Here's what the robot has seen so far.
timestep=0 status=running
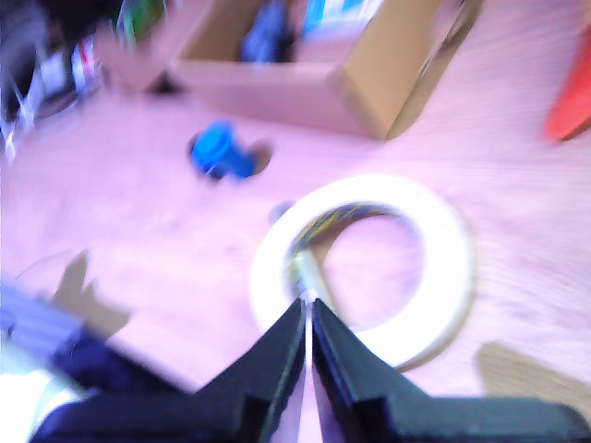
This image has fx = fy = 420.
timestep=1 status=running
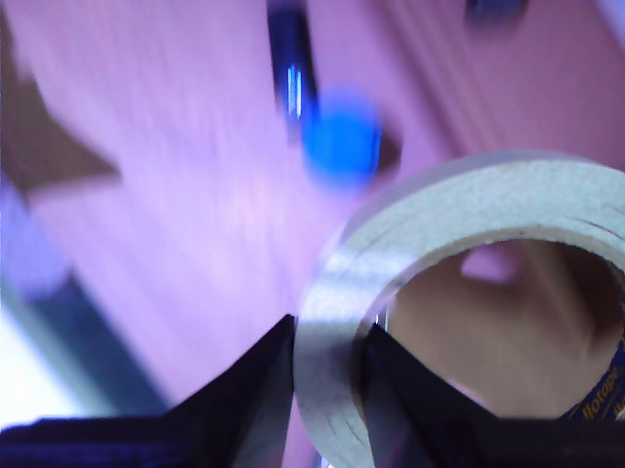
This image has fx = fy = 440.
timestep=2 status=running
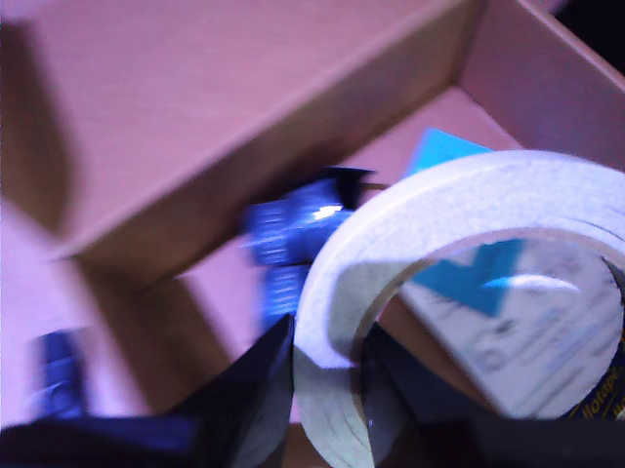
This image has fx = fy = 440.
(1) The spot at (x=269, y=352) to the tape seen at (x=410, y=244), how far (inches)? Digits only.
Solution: 1.7
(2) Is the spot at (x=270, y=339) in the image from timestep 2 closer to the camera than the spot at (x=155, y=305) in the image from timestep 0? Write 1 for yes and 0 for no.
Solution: 1
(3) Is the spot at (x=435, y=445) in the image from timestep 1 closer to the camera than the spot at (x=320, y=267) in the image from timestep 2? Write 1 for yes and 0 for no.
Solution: 1
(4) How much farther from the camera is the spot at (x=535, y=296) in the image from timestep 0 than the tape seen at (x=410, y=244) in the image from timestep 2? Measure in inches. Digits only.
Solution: 3.2
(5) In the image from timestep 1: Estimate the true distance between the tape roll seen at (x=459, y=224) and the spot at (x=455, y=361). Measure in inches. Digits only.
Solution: 6.6
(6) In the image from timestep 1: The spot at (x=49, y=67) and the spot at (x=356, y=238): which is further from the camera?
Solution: spot at (x=49, y=67)
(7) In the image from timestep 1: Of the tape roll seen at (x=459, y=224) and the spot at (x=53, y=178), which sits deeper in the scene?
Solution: spot at (x=53, y=178)
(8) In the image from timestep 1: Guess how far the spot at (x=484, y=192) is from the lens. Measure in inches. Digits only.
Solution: 4.0
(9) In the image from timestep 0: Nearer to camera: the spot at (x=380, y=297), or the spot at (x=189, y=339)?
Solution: spot at (x=380, y=297)
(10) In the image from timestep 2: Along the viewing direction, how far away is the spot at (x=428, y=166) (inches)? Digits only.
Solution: 9.1
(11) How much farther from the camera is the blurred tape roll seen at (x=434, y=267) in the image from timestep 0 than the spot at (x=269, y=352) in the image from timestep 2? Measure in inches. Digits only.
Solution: 4.7
